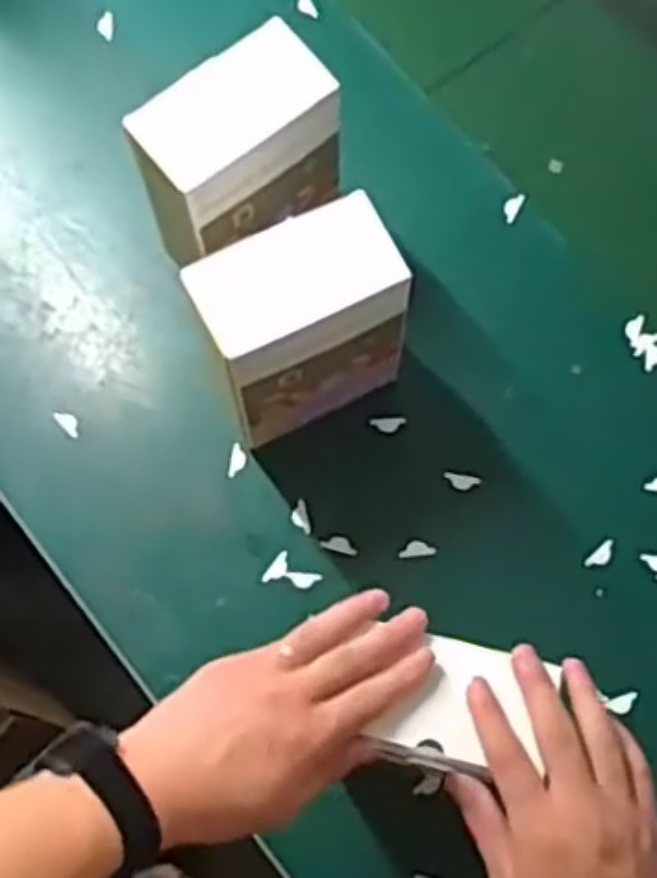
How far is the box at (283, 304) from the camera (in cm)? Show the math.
Edge pixels: (218, 357), (412, 274)
Actual size ≈ 13.8 cm
Size in pixels = √((412 − 218)² + (357 − 274)²) = 211 px
Focal length ≈ 1120 px
Distance from the camera = focal length × actual size / size in pixels = 1120 × 13.8 / 211 = 73.3 cm
